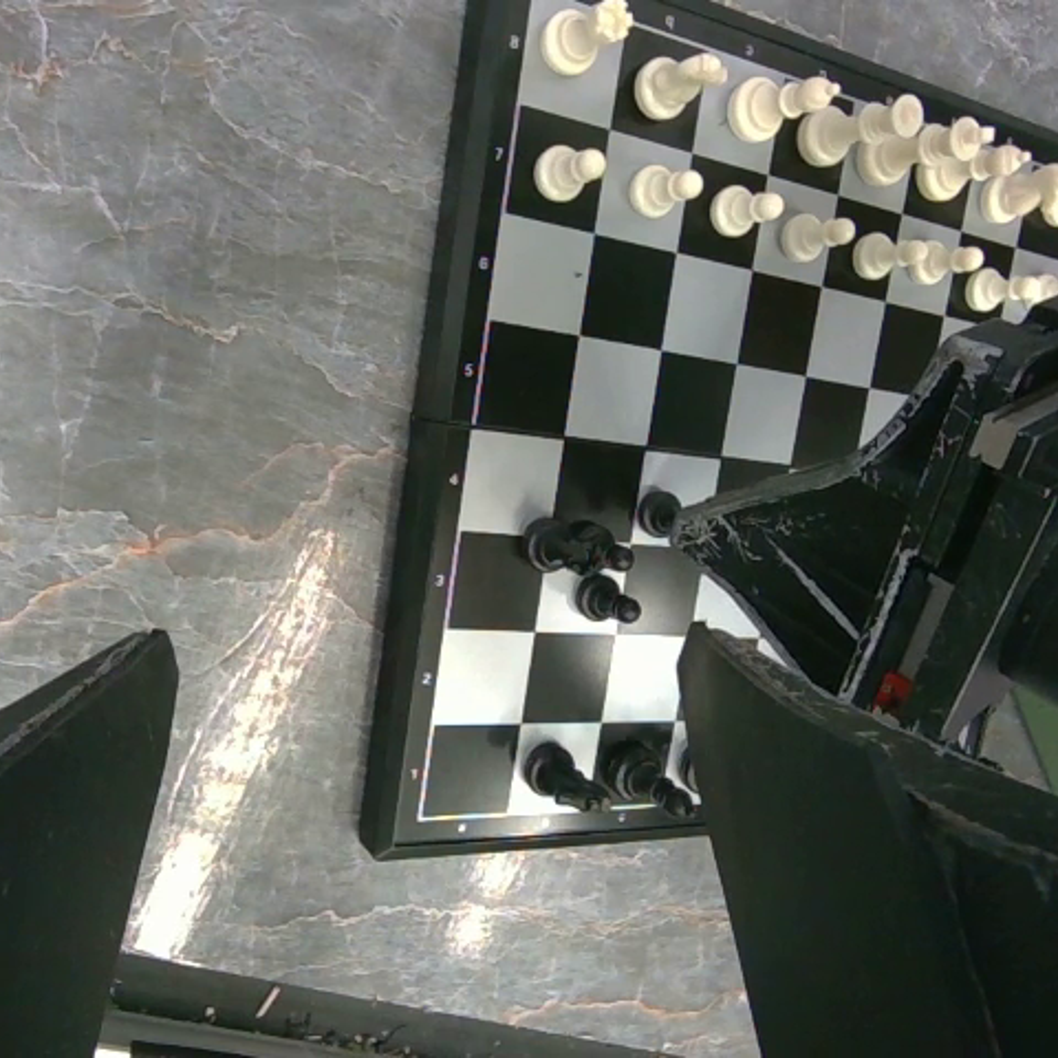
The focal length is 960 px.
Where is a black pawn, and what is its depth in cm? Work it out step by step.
Position in the image: (556, 781)
Endpoints: (527, 758), (610, 799)
Size in the image = √((610 - 527)² + (799 - 758)²) = 93 px
True size ≈ 3.1 cm
Distance = focal length · true size / size in the image = 960 · 3.1 / 93 = 32.0 cm
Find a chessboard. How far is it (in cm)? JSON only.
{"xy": [660, 358], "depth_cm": 31.4}
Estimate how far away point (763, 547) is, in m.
0.262
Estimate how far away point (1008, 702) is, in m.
0.445
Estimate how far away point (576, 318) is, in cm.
30.0
